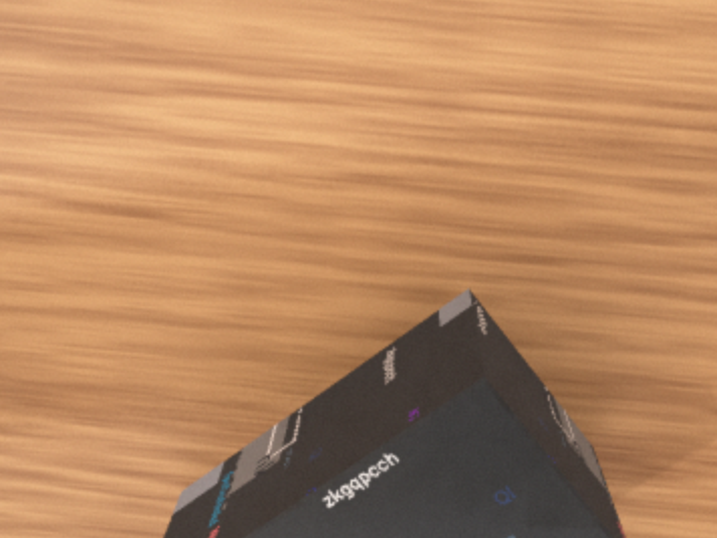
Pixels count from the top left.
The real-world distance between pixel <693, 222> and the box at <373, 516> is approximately 0.10 meters.
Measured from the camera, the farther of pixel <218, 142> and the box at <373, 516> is pixel <218, 142>.
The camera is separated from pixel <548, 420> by 0.23 meters.
